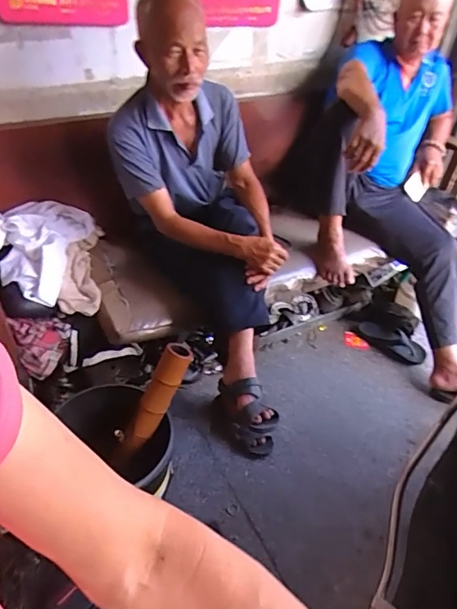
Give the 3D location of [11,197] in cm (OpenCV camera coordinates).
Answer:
(-72.1, -35.4, 153.7)

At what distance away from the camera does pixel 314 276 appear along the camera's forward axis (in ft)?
5.303

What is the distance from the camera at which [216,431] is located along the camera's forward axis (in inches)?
58.22

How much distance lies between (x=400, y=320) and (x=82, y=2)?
5.095 feet

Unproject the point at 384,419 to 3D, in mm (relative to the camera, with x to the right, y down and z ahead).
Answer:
(529, 390, 1568)

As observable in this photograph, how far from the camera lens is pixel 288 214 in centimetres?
190.5

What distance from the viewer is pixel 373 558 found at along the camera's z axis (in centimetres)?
119.5

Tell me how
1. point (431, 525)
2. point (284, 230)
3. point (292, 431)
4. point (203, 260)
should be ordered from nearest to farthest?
point (431, 525) < point (203, 260) < point (292, 431) < point (284, 230)

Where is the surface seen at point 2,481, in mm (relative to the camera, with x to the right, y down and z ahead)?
(-111, 87, 227)

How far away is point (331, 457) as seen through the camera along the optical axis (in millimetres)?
1447

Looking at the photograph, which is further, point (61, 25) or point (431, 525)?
point (61, 25)

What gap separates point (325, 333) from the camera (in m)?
1.912

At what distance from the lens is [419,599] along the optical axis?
2.849 ft

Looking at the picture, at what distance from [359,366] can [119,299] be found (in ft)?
3.062

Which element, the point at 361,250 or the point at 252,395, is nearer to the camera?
the point at 252,395

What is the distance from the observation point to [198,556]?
29.2cm

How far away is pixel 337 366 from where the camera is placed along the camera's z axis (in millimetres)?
1746

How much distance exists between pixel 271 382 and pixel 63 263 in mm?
817

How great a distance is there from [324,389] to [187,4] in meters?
1.238

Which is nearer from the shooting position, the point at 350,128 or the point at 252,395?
the point at 252,395

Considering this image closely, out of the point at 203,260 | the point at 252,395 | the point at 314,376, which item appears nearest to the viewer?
the point at 252,395

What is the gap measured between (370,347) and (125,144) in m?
1.180

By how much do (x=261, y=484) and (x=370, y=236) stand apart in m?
0.979
